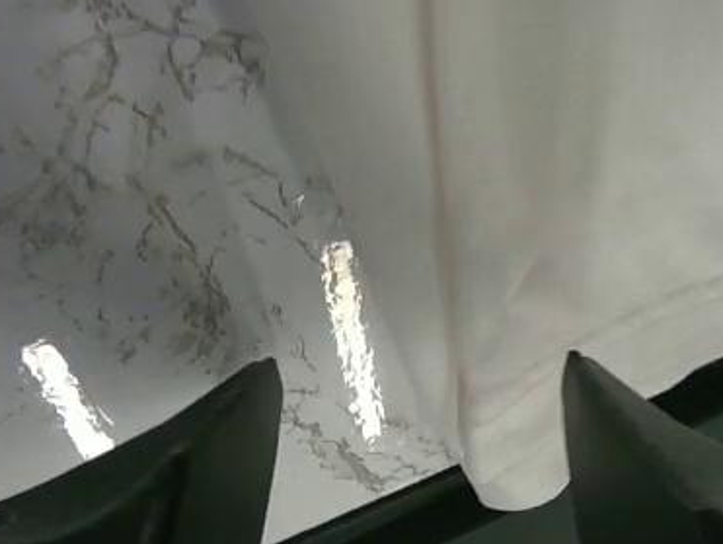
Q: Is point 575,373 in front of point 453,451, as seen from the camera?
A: yes
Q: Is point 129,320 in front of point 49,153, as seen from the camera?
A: no
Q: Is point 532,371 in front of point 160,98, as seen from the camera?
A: no
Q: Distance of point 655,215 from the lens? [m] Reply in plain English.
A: 0.178m from the camera.
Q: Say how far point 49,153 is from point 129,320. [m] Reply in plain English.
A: Straight line: 0.035m.
